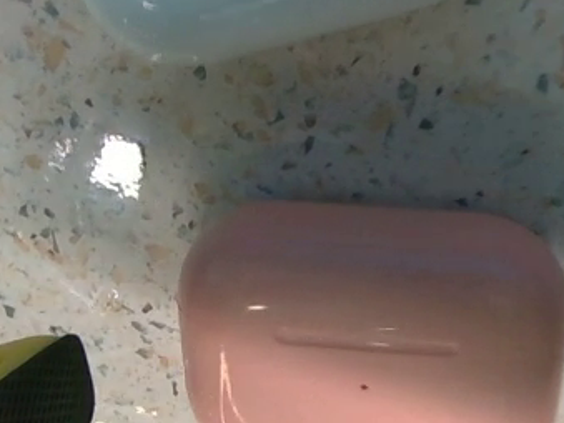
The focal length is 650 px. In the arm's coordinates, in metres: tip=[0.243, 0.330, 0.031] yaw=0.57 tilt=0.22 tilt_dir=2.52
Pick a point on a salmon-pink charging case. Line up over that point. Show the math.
Salmon-pink charging case: at (383, 343)
Going straight down, the gripper lands at: (379, 358)
Gap right in the image ≈ 0.001 m
Gap up in the image ≈ 0.003 m
Image right, in the arm's axes = (cos(yaw), sin(yaw)) = (cos(0.57), sin(0.57)) = (0.842, 0.540)
Image up, in the arm's axes = (-sin(yaw), cos(yaw)) = (-0.540, 0.842)
Move = gap right * image right + gap up * image up = 0.001 * (0.842, 0.540) + 0.003 * (-0.540, 0.842) = (-0.001, 0.003) m
Goal = tip + move = (0.243, 0.330) + (-0.001, 0.003) = (0.242, 0.333) m
Distance to move = sqrt((-0.001)^2 + 0.003^2) = 0.003 m
Lined up before the move (within 0.02 m)? 0.003 < 0.02, so yes
